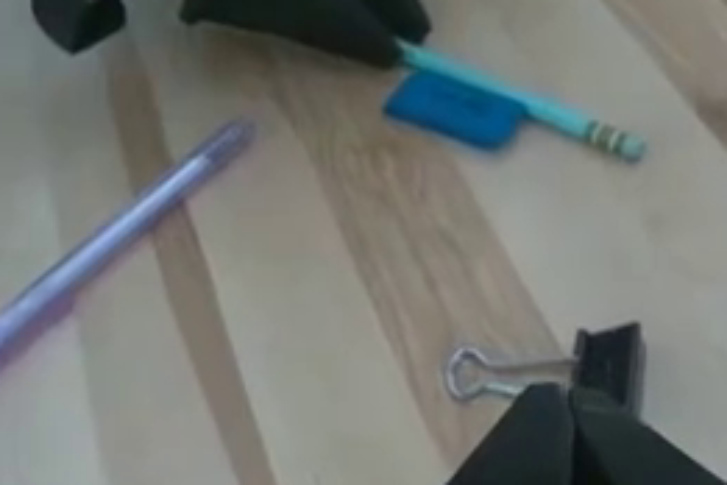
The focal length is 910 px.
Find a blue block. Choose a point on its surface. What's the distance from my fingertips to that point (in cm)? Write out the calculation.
Where the fingertips would meet: pixel (566, 420), depth ~ 10.9 cm
Blue block: pixel (435, 104), depth ~ 32.6 cm
Forward = object depth - fingertip depth = 32.6 - 10.9 = 21.7 cm
Right of the fingertips ~ -2.6 cm
Down from the fingertips ~ -7.7 cm
Distance = sqrt(forward**2 + right**2 + down**2) = sqrt(21.7**2 + (-2.6)**2 + (-7.7)**2) = 23.2 cm
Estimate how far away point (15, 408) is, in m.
0.26
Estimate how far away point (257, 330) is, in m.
0.28
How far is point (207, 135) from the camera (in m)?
0.33
